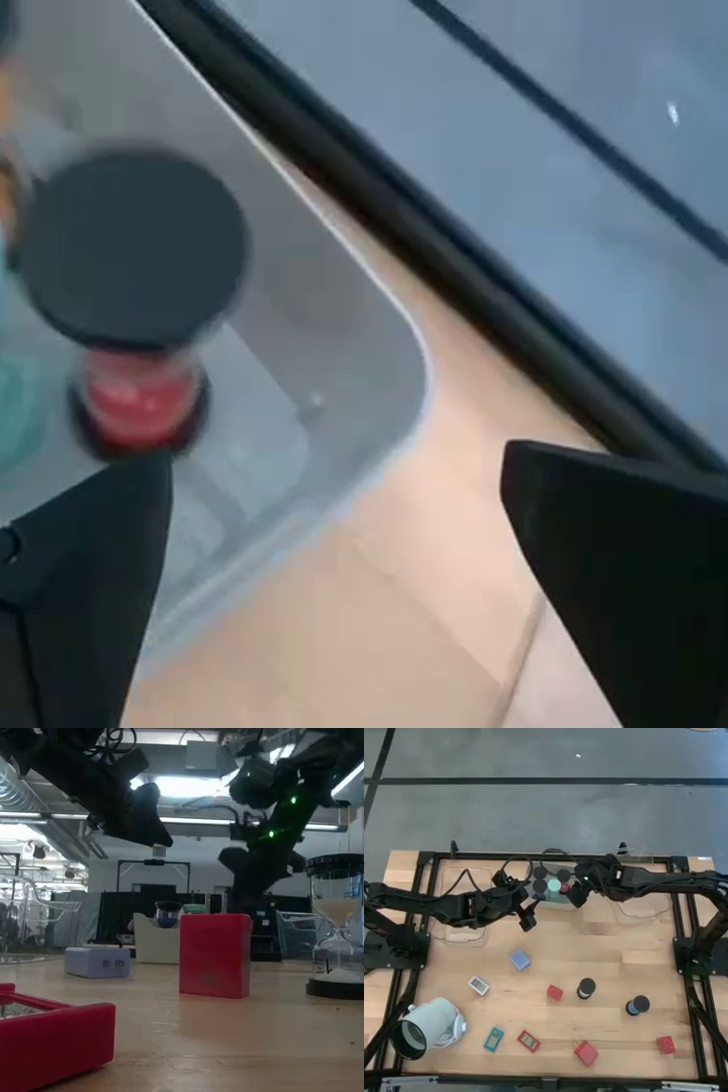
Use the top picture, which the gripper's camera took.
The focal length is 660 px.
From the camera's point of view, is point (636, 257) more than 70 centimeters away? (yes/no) Yes.
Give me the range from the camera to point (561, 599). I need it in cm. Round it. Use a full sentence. The distance between the lens and point (561, 599) is 10 centimeters.
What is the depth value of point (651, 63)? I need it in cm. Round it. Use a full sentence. In camera coordinates, point (651, 63) has a depth of 183 centimeters.
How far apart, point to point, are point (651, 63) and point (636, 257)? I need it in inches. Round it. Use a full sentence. The real-world distance between point (651, 63) and point (636, 257) is approximately 26 inches.
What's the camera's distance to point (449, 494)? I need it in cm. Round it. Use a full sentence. Looking through the camera, point (449, 494) is about 24 centimeters away.
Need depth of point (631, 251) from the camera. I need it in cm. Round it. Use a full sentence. The distance from the camera to point (631, 251) is 153 centimeters.
